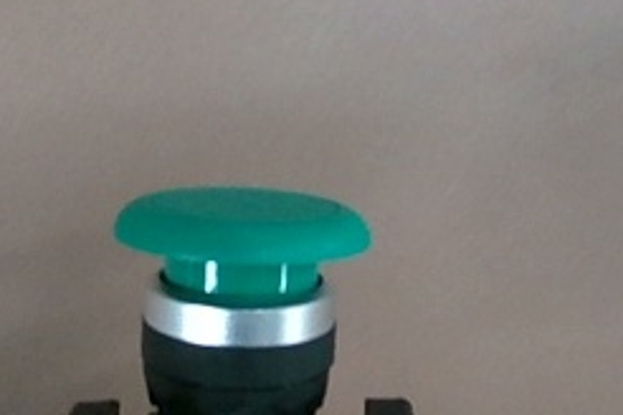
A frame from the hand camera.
Guess the length of the green-capped button. Give it in centimeters. -> 3.3 centimetres
Need depth of the green-capped button from the camera. Give it in centimeters. -> 13.4 centimetres
